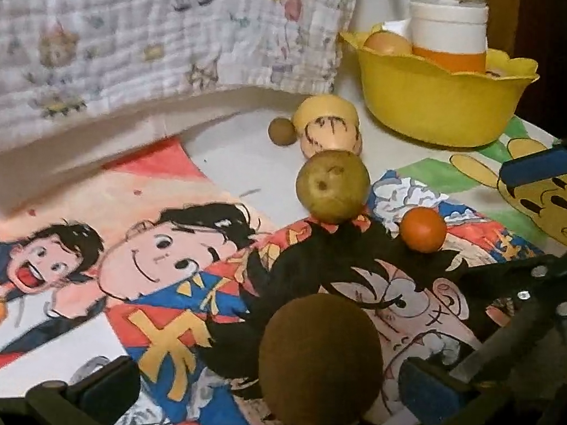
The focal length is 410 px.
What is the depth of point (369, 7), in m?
0.411
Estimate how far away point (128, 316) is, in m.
0.226
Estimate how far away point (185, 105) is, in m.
0.338
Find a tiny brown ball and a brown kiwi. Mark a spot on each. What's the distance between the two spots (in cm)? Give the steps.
Tiny brown ball: at (282, 132), depth ≈ 38.4 cm
Brown kiwi: at (320, 364), depth ≈ 15.9 cm
Offset in the image plane ≈ 16.9 cm
Depth offset = 38.4 - 15.9 = 22.5 cm
Total distance = √(offset in the image plane² + depth offset²) = √(16.9² + 22.5²) = 28.1 cm
